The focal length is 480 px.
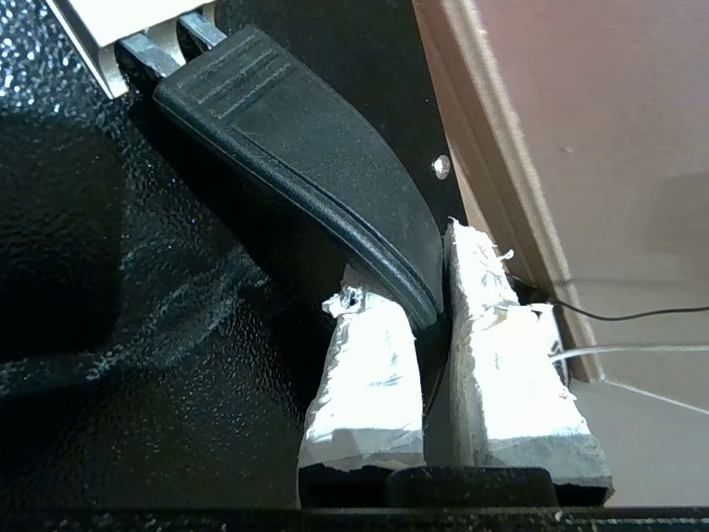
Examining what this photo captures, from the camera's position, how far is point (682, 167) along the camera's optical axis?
14.56 inches

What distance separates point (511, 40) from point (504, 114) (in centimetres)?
7.0

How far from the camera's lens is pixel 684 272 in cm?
44.0

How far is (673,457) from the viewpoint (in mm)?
585

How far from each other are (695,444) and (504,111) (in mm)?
502

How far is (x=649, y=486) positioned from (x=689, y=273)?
0.32 m

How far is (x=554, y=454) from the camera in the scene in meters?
0.07

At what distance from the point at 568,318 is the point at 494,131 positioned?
27.7 cm

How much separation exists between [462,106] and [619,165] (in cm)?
15.4

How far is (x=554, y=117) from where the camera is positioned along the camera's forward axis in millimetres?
406

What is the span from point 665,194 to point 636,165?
1.47 inches

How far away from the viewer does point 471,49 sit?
405 mm

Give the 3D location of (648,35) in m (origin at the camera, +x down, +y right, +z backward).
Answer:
(-0.161, 0.206, -0.319)

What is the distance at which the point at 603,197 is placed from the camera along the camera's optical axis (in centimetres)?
43.3

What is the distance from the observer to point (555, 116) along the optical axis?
0.40 meters

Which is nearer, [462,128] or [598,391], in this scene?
[462,128]

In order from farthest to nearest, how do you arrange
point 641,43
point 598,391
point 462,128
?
1. point 598,391
2. point 462,128
3. point 641,43

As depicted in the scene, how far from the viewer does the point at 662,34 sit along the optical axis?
31.3 cm

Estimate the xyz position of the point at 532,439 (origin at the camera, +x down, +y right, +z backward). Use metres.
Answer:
(0.026, 0.027, -0.069)

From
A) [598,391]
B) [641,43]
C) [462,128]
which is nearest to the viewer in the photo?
[641,43]

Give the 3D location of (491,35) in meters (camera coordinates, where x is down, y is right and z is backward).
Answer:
(-0.191, 0.113, -0.387)

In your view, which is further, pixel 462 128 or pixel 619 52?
pixel 462 128
